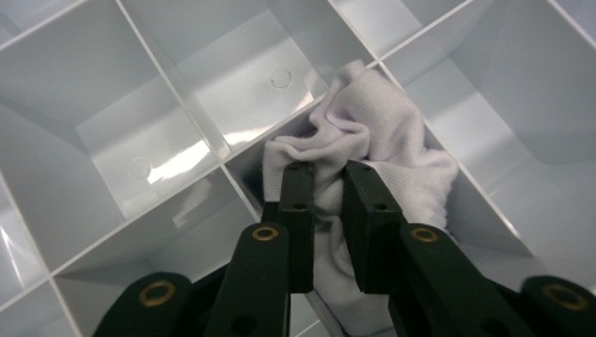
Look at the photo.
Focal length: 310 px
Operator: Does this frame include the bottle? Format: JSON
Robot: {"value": false}
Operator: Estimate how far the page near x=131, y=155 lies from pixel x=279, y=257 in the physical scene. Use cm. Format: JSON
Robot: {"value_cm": null}
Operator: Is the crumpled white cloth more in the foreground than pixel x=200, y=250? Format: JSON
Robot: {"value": true}
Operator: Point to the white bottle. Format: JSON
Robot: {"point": null}
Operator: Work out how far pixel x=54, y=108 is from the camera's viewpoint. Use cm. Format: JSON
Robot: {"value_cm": 21.7}
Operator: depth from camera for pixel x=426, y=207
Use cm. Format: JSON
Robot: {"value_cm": 11.4}
